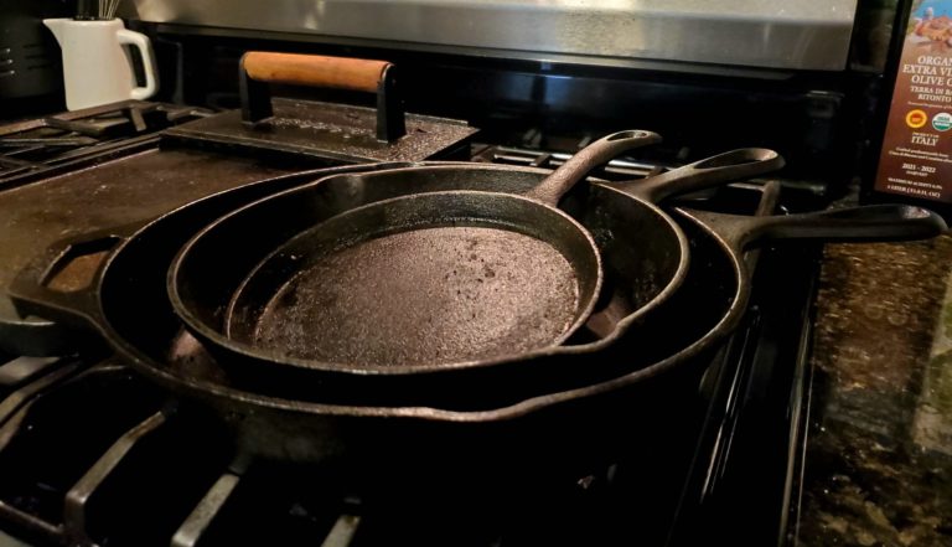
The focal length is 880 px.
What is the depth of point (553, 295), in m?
0.457
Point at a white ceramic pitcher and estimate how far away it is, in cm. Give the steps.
Position in the image: (102, 61)
Endpoints: (44, 24), (153, 93)
Span in the image = √((153 − 44)² + (93 − 24)²) = 129 px
Real span ≈ 12.6 cm
Distance = focal length × real span ÷ span in the image = 880 × 12.6 ÷ 129 = 86.0 cm
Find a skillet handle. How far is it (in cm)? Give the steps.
Position in the image: (828, 225)
Endpoints: (692, 215), (945, 222)
Span in the image = √((945 − 692)² + (222 − 215)²) = 253 px
Real span ≈ 12.7 cm
Distance = focal length × real span ÷ span in the image = 880 × 12.7 ÷ 253 = 44.2 cm
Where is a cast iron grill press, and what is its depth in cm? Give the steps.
Position in the image: (324, 118)
Endpoints: (170, 128), (475, 130)
Span in the image = √((475 − 170)² + (130 − 128)²) = 305 px
Real span ≈ 23.3 cm
Distance = focal length × real span ÷ span in the image = 880 × 23.3 ÷ 305 = 67.2 cm
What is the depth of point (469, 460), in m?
0.338
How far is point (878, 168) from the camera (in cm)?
59.8
